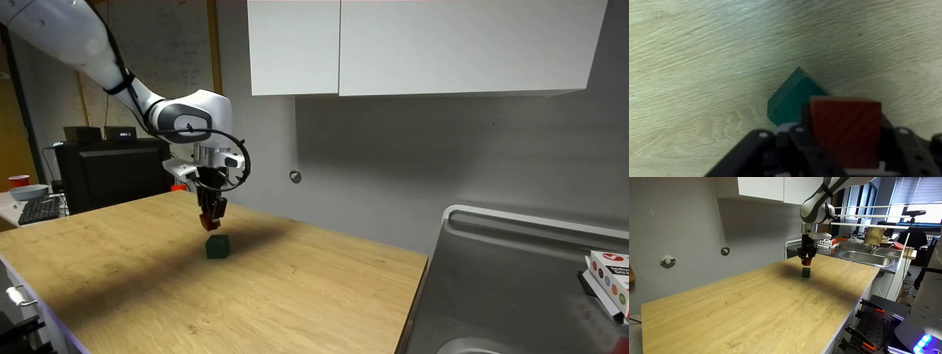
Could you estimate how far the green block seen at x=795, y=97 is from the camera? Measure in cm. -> Close to 21.2cm.
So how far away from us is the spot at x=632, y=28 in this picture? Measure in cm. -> The depth is 22.9cm.
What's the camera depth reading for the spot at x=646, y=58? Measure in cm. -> About 23.6cm from the camera.
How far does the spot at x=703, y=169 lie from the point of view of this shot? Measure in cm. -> That's 26.9cm.
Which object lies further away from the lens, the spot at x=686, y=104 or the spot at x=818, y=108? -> The spot at x=686, y=104 is further away.
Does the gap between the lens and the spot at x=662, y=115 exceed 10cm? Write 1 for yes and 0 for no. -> 1
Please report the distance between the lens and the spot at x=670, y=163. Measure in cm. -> It's roughly 26.5cm from the lens.
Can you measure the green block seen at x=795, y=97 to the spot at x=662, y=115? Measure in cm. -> 14.3cm
